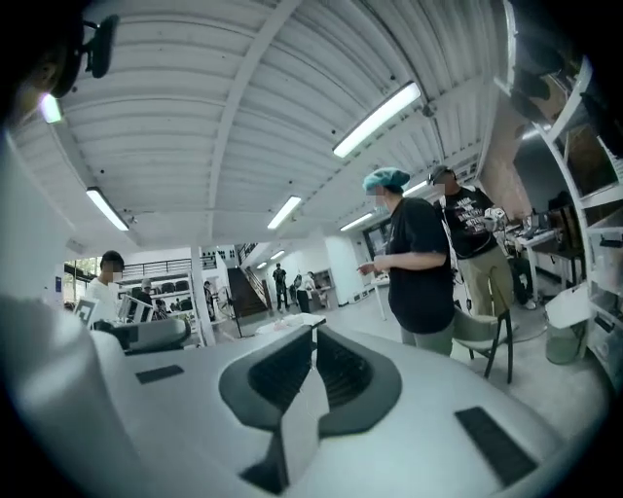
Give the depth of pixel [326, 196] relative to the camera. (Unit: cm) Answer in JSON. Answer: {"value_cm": 318}
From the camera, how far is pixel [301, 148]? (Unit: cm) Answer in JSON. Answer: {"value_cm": 191}
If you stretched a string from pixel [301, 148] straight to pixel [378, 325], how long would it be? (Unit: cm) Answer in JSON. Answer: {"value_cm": 323}
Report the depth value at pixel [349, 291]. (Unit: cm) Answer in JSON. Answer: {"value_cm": 483}
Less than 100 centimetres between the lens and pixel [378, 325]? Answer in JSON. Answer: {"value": false}
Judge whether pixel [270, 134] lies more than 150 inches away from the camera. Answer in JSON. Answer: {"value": false}
